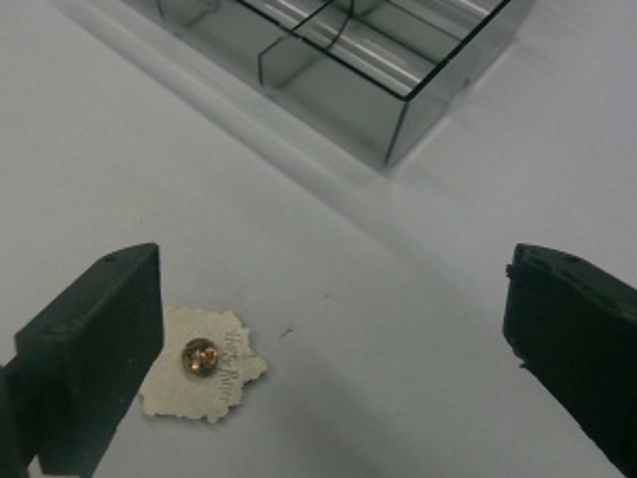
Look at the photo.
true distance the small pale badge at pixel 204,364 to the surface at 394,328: 63 millimetres.
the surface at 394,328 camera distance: 156 millimetres.
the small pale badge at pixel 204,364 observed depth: 138 millimetres.
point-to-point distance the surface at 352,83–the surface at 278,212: 53 millimetres.
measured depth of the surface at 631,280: 172 millimetres.
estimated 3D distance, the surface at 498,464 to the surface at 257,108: 156 millimetres.
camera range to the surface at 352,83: 149 millimetres.
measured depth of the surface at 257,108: 195 millimetres.
